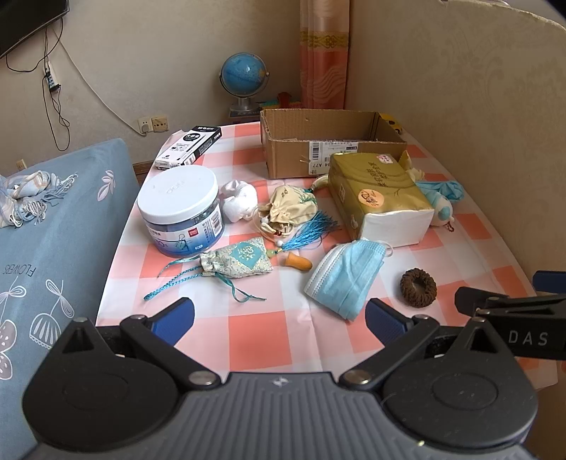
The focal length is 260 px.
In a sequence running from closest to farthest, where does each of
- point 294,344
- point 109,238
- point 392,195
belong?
point 294,344 < point 392,195 < point 109,238

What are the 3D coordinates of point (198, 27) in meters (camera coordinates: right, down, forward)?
(-0.387, -1.001, 0.909)

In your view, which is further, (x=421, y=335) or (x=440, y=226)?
(x=440, y=226)

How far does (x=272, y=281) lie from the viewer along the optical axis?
27.6 centimetres

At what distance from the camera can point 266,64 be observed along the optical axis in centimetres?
110.9

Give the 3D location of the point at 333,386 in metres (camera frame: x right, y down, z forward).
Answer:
(0.013, 0.037, 0.057)

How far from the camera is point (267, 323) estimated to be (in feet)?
0.793

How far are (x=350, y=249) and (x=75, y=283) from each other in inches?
26.23

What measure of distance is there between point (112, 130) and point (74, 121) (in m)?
0.274

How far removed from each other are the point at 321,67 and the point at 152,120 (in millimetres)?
942

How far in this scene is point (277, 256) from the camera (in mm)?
299

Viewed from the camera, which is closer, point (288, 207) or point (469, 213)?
point (288, 207)

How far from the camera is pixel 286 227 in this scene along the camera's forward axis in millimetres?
321

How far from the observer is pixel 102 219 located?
69.0cm

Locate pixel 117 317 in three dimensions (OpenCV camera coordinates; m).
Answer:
(-0.180, 0.088, 0.243)

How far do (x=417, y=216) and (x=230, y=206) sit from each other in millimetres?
222

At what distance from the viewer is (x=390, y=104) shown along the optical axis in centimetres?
61.9

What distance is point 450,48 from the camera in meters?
0.328

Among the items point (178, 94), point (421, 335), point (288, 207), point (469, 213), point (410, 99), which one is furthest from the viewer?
point (178, 94)

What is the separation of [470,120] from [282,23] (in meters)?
1.077

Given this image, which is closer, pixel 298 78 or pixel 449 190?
pixel 449 190

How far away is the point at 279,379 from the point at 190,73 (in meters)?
1.403

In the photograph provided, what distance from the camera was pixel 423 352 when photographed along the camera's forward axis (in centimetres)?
7.5
